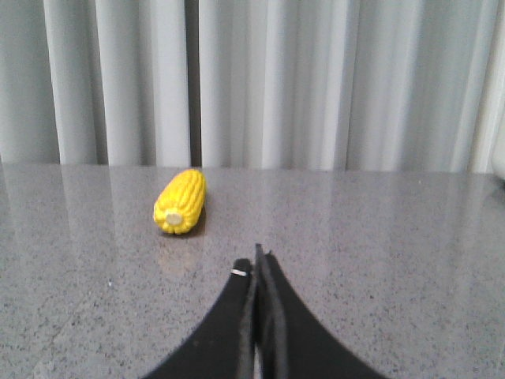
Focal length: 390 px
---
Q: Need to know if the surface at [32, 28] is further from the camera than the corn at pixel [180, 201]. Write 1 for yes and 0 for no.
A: 1
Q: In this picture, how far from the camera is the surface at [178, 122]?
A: 70.9 centimeters.
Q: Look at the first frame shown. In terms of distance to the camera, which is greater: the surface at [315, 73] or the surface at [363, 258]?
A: The surface at [315, 73].
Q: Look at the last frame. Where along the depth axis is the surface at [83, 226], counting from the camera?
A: 45.2 centimeters.
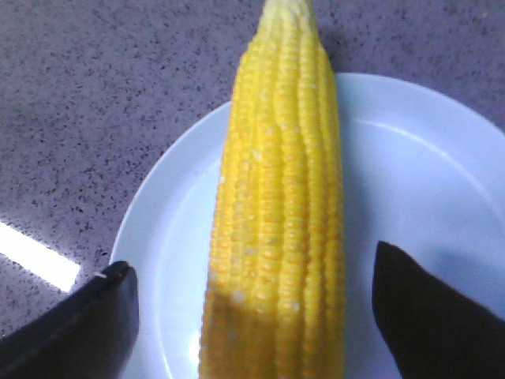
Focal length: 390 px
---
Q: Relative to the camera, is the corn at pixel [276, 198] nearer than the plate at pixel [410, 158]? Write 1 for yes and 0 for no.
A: 1
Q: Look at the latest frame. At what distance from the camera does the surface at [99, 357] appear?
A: 9.1 centimeters.
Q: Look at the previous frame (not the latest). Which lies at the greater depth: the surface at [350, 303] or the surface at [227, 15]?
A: The surface at [227, 15].
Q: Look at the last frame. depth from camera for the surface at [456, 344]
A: 7.5 centimeters.
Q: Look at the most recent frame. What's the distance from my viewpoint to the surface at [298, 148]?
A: 13.4 centimeters.
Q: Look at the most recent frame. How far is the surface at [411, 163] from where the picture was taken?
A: 16.9 centimeters.
